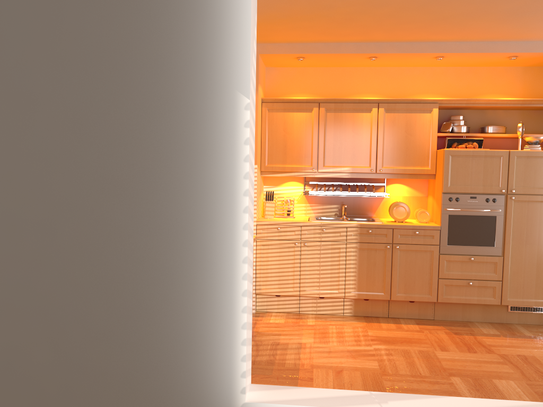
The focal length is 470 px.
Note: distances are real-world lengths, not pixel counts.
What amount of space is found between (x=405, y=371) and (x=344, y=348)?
576 millimetres

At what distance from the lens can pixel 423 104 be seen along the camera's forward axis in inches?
187

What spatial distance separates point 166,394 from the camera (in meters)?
1.19

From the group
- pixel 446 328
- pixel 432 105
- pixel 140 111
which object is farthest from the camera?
pixel 432 105

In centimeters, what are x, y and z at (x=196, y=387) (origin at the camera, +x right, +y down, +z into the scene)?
(-19, 46, 118)

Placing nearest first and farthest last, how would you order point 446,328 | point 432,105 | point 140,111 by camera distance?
point 140,111 → point 446,328 → point 432,105

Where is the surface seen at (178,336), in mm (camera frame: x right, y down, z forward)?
(-231, 331, 1172)

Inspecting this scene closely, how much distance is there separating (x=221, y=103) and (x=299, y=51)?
3684 mm

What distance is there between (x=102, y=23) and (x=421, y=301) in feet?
13.8

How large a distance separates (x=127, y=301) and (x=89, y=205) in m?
0.26

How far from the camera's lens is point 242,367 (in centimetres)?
116

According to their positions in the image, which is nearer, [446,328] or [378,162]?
[446,328]

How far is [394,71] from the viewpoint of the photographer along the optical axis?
5071 millimetres

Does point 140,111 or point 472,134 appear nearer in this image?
point 140,111

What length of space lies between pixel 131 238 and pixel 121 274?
10 centimetres

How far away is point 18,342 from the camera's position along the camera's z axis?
1.22 metres

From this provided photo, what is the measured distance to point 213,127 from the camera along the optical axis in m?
1.13

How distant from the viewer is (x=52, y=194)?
46.4 inches

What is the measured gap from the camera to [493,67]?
16.3 feet

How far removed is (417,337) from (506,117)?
2.55 meters

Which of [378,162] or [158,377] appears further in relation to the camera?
[378,162]

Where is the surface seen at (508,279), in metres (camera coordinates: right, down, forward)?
(2.28, 0.73, 4.52)

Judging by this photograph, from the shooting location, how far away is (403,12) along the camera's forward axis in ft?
11.9
